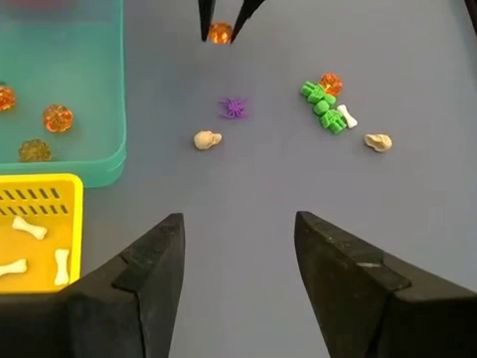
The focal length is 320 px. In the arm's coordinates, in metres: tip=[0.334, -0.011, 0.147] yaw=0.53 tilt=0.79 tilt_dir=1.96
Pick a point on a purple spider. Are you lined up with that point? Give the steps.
Purple spider: pixel (235, 107)
Spot straight below the gripper: (193, 284)
Gap right in the image ≈ 0.035 m
Gap up in the image ≈ 0.156 m
Image right, in the arm's axes = (cos(yaw), sin(yaw)) = (cos(0.53), sin(0.53)) = (0.863, 0.506)
Image up, in the arm's axes = (-sin(yaw), cos(yaw)) = (-0.506, 0.863)
Move = gap right * image right + gap up * image up = 0.035 * (0.863, 0.506) + 0.156 * (-0.506, 0.863) = (-0.049, 0.152) m
Goal = tip + move = (0.334, -0.011) + (-0.049, 0.152) = (0.285, 0.141) m
Distance to move = sqrt((-0.049)^2 + 0.152^2) = 0.160 m
Lined up (within 0.02 m)? 0.160 >= 0.02, so no
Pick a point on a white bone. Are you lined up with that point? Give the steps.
White bone: pixel (347, 113)
Spot straight below the gripper: (193, 284)
Gap right in the image ≈ 0.146 m
Gap up in the image ≈ 0.160 m
Image right, in the arm's axes = (cos(yaw), sin(yaw)) = (cos(0.53), sin(0.53)) = (0.863, 0.506)
Image up, in the arm's axes = (-sin(yaw), cos(yaw)) = (-0.506, 0.863)
Move = gap right * image right + gap up * image up = 0.146 * (0.863, 0.506) + 0.160 * (-0.506, 0.863) = (0.045, 0.212) m
Goal = tip + move = (0.334, -0.011) + (0.045, 0.212) = (0.379, 0.201) m
Distance to move = sqrt(0.045^2 + 0.212^2) = 0.217 m
Lined up (within 0.02 m)? 0.217 >= 0.02, so no
